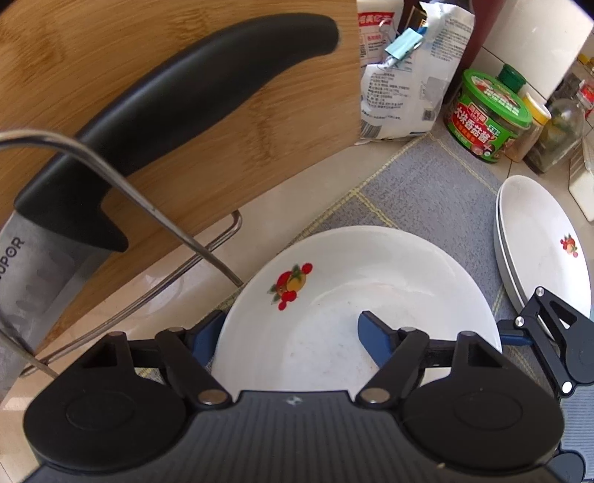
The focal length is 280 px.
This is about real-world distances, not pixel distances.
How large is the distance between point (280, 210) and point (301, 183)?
3.0cm

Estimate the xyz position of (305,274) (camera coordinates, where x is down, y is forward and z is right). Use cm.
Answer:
(1.6, 15.9, 0.5)

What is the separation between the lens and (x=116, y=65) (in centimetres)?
6.1

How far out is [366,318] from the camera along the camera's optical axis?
0.13 m

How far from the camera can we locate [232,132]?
10.8 cm

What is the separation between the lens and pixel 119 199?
8.4 centimetres

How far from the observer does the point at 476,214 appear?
22.9 cm

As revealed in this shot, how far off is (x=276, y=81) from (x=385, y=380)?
12.0 cm

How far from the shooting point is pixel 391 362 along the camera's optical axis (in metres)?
0.08

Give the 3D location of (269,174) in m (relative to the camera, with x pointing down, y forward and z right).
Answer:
(-0.036, 0.136, -0.013)

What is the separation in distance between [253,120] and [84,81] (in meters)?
0.07

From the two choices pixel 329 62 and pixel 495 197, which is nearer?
pixel 329 62

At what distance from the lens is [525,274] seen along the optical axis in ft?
0.66

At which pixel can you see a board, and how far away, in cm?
(148,37), 6.2 cm

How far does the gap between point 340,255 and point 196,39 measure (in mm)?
132

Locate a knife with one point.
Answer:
(186, 86)

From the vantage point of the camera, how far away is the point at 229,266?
17.5cm

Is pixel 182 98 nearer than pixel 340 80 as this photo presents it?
Yes

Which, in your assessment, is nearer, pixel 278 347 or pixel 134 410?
pixel 134 410

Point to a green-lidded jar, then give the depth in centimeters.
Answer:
(486,115), 22.7 centimeters

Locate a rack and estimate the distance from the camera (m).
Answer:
[149, 208], 0.083 m
